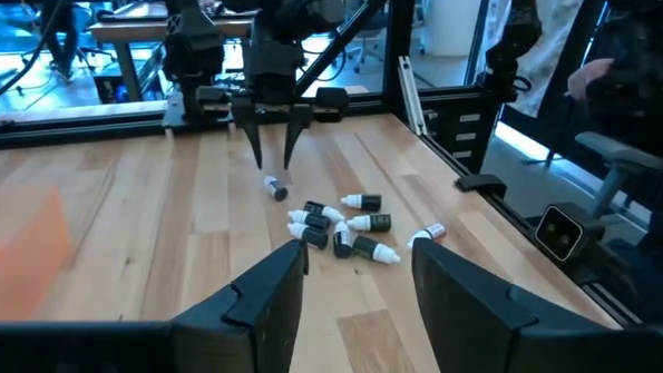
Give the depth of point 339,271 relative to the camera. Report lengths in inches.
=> ~14.0 inches
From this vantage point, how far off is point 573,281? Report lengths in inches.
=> ~13.5 inches
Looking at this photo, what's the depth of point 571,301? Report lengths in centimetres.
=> ~32.5 centimetres
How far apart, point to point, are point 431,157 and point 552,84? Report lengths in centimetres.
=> ~187.0 centimetres
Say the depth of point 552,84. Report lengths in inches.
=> ~79.0 inches
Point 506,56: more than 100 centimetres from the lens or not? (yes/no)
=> no
